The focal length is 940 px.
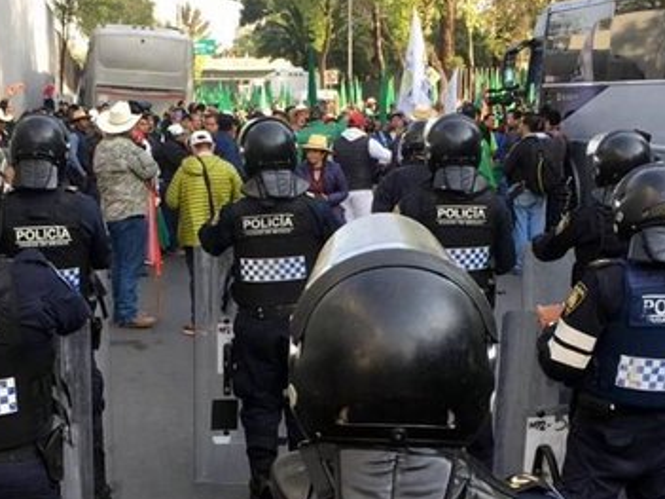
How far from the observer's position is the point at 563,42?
17861 millimetres

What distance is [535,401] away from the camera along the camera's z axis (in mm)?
4055

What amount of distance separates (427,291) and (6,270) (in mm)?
1813

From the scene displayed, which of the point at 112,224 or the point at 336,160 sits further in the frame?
the point at 336,160

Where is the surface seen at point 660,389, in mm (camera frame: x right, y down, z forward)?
(1205, 522, 3551)

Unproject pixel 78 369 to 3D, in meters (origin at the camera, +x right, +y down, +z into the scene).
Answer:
(-1.04, 0.49, 3.77)

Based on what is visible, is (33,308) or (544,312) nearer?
(33,308)

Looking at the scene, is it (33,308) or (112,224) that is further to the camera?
(112,224)

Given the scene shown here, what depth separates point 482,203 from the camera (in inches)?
219

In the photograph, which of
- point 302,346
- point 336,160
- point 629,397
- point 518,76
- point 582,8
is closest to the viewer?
point 302,346

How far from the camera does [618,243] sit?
561cm

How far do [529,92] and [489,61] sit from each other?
22.9 m

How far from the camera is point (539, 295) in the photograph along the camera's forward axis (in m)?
8.51

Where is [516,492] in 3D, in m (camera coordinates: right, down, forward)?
(0.32, 0.42, 1.64)

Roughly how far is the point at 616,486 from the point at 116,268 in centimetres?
603

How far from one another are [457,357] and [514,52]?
18.2 m

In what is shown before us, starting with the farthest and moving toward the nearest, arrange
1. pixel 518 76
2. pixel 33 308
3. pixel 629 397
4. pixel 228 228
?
pixel 518 76 → pixel 228 228 → pixel 629 397 → pixel 33 308

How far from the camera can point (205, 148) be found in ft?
30.0

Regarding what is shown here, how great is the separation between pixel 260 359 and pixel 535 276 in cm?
421

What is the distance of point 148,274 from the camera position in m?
11.2

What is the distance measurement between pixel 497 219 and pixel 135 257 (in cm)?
425

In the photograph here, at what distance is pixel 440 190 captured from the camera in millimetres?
5613

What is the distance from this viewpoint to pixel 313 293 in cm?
163
